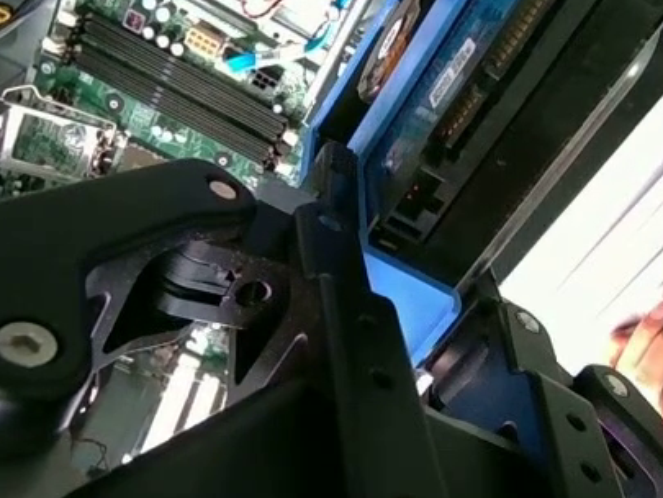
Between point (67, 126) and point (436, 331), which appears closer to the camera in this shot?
point (436, 331)

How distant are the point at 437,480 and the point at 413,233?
7.2 centimetres

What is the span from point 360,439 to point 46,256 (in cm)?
4.3

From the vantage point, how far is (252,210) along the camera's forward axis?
4.39 inches

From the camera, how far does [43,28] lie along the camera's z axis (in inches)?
15.44

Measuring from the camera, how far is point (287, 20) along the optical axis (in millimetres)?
376

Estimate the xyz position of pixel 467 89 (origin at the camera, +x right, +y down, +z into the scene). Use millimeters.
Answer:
(26, -30, 123)

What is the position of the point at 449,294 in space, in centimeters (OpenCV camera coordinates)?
(2.5, 1.0, 13.7)

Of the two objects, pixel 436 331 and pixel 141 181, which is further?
pixel 436 331

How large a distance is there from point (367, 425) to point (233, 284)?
45mm

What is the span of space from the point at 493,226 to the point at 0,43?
1.240 ft

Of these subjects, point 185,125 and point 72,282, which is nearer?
point 72,282

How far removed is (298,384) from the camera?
0.280 feet

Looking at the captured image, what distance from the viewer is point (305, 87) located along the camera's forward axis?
386 mm

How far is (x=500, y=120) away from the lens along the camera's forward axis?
125mm

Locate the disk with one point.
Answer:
(478, 46)

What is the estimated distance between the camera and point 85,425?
408 mm

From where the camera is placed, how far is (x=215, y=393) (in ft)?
1.611
